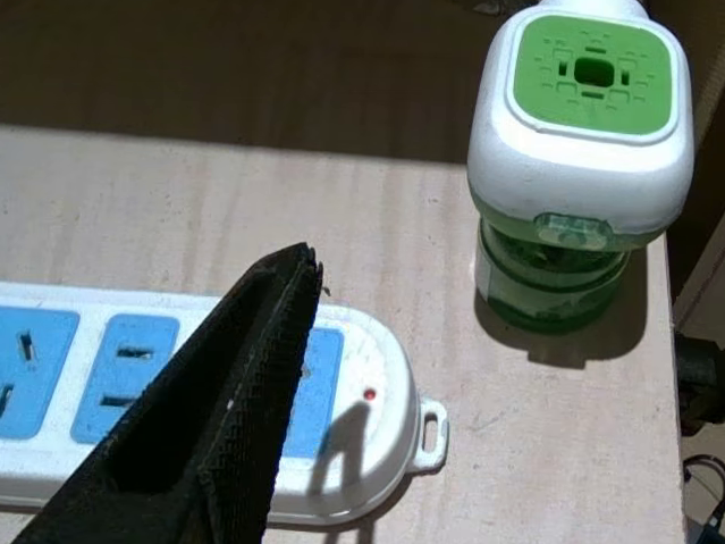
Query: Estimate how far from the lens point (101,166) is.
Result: It's 28.7 centimeters away.
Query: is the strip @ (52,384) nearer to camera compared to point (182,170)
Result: yes
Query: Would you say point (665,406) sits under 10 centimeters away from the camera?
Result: no
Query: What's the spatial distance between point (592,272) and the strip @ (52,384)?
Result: Roughly 14.1 centimeters in a straight line.
